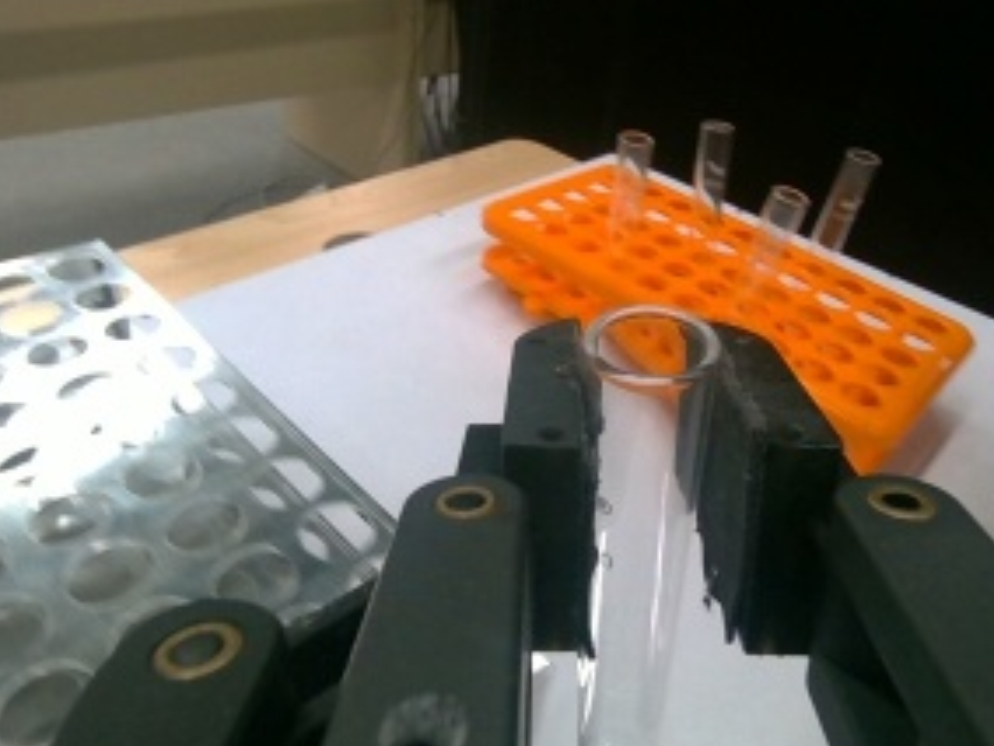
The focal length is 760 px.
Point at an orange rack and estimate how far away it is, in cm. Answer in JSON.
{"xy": [873, 348], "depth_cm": 35.5}
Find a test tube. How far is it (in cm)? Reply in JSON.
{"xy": [656, 394], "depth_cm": 8.8}
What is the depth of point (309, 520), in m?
0.200
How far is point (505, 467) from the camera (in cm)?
8.0
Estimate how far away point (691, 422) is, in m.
0.090
